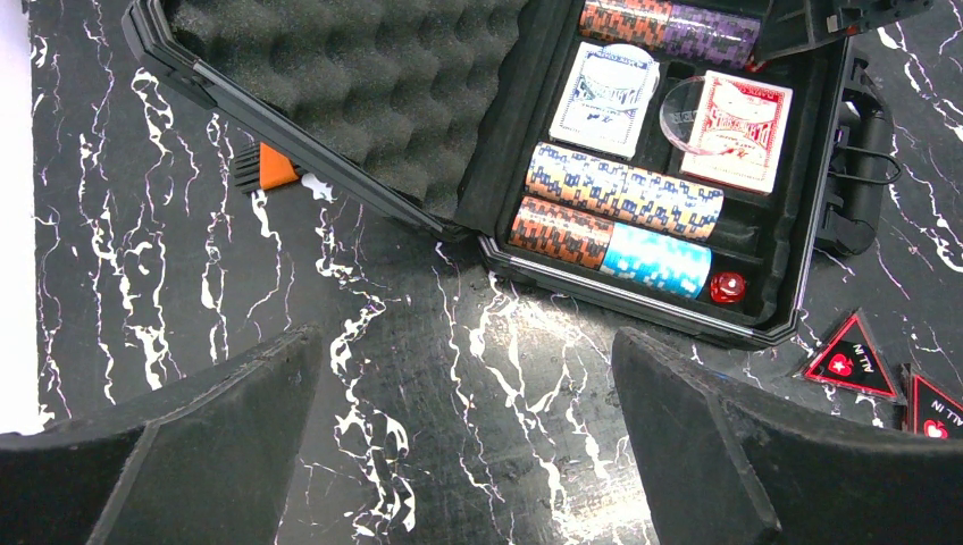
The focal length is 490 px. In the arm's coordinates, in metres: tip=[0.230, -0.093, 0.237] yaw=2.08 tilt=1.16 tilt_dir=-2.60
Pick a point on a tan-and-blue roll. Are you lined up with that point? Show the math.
Tan-and-blue roll: at (663, 203)
Where the gripper would land if lowered vertically: (491, 385)
Gap right in the image ≈ 0.122 m
Gap up in the image ≈ 0.121 m
Image right, in the arm's axes = (cos(yaw), sin(yaw)) = (cos(2.08), sin(2.08)) = (-0.487, 0.873)
Image up, in the arm's axes = (-sin(yaw), cos(yaw)) = (-0.873, -0.487)
Move = gap right * image right + gap up * image up = 0.122 * (-0.487, 0.873) + 0.121 * (-0.873, -0.487) = (-0.165, 0.048) m
Target = tip + move = (0.230, -0.093) + (-0.165, 0.048) = (0.065, -0.045) m
Distance to move = sqrt((-0.165)^2 + 0.048^2) = 0.172 m
Lined up (within 0.02 m)? 0.172 >= 0.02, so no
